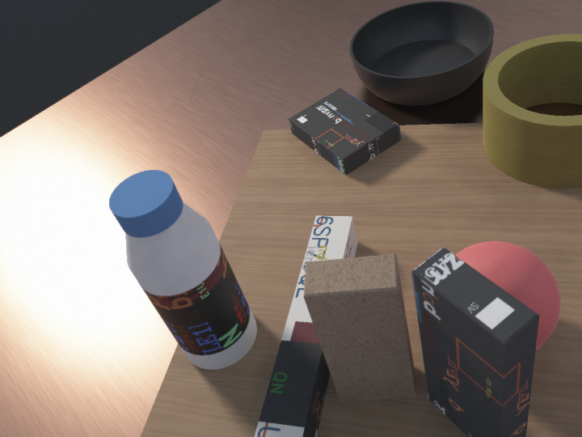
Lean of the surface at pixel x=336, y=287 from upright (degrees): 89 degrees
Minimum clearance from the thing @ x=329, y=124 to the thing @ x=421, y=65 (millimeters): 14 mm
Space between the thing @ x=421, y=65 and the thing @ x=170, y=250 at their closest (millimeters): 193 mm
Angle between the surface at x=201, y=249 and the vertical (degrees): 21 degrees
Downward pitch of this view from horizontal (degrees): 44 degrees
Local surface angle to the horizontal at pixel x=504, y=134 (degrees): 90 degrees
